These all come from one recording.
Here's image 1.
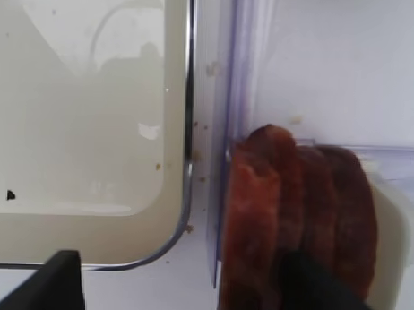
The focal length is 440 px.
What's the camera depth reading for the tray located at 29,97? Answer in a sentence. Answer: The tray located at 29,97 has a depth from the camera of 0.165 meters.
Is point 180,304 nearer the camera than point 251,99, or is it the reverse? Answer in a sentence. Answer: From the camera's viewpoint, the closer of point 180,304 and point 251,99 is point 251,99.
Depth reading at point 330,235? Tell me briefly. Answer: The photo places point 330,235 at a depth of 0.125 meters.
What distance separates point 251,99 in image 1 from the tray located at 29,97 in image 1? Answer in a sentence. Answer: The distance from point 251,99 in image 1 to the tray located at 29,97 in image 1 is 0.085 meters.
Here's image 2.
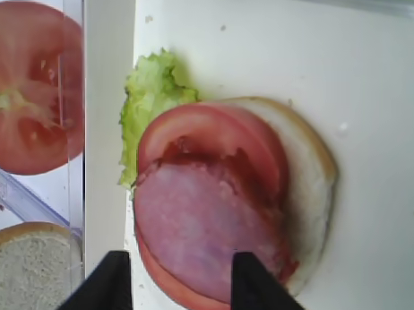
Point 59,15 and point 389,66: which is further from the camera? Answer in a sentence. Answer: Comparing point 389,66 and point 59,15, the more distant object is point 59,15.
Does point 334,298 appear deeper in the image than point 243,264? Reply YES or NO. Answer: YES
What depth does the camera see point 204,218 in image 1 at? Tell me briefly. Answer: Point 204,218 in image 1 is at a depth of 0.189 meters.
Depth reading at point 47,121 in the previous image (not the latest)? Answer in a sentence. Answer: Point 47,121 in the previous image (not the latest) sits 0.169 meters from the camera.
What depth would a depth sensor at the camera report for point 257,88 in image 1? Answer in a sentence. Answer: The camera is separated from point 257,88 in image 1 by 0.169 meters.
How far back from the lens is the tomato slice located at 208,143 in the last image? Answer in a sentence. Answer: Along the camera's viewing axis, the tomato slice located at 208,143 in the last image is 0.160 meters out.
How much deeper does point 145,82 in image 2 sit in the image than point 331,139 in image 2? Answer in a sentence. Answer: The distance from the camera to point 145,82 in image 2 exceeds that to point 331,139 in image 2 by 0.046 meters.
